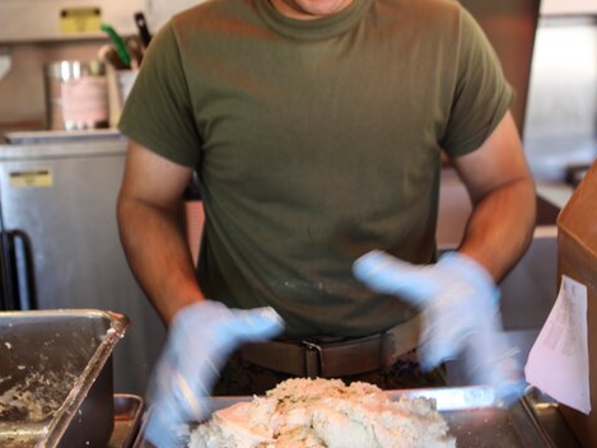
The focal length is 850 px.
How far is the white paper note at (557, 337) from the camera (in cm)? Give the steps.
Edges: (561, 276), (566, 406)
Real size ≈ 15.6 cm
Size in pixels = √((566 - 561)² + (406 - 276)²) = 130 px
Depth = focal length × real size / size in pixels = 850 × 15.6 / 130 = 102.0 cm
